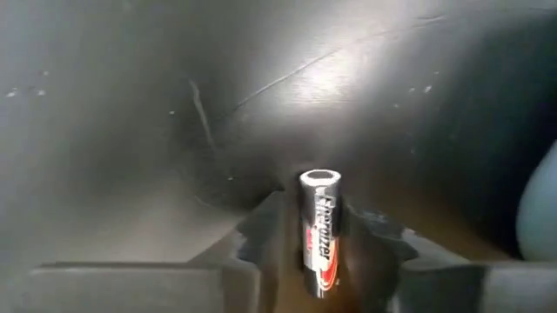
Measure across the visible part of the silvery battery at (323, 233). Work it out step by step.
Real size ~ 1.2 cm
Opposite edges: (302, 233), (338, 233)
Size in the image = 338 - 302 = 36 px
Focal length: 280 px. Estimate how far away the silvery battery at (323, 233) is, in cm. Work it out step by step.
Distance from the camera = focal length * real size / size in the image = 280 * 1.2 / 36 = 9.3 cm
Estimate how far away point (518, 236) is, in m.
0.13
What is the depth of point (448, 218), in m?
0.12
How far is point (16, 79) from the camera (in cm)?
7.5
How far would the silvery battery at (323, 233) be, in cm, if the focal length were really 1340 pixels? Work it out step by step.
Distance from the camera = focal length * real size / size in the image = 1340 * 1.2 / 36 = 44.7 cm
